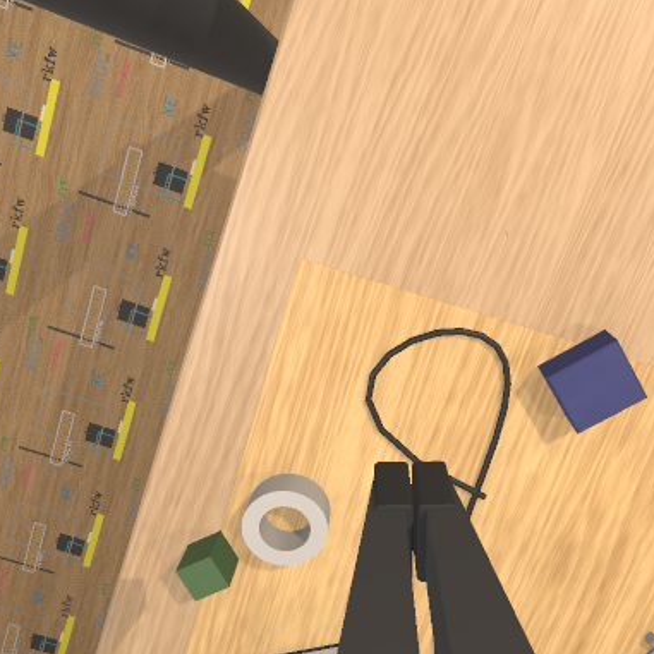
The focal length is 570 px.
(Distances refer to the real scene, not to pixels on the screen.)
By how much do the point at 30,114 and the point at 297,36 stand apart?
111.4 centimetres

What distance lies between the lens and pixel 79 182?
1.24 metres

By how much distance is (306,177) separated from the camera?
0.32 m

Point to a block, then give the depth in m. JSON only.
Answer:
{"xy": [593, 381], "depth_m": 0.320}

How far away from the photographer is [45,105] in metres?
1.20

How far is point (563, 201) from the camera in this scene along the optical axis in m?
0.31

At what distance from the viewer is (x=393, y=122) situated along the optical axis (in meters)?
0.31

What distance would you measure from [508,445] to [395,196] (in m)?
0.17

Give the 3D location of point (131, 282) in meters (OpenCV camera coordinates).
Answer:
(-0.422, -0.100, 1.297)

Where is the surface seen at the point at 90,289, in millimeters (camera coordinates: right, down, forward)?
(-512, -86, 1311)

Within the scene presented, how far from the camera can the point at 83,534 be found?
151.2 centimetres

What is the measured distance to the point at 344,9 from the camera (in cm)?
29.2

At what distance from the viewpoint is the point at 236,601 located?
414 mm
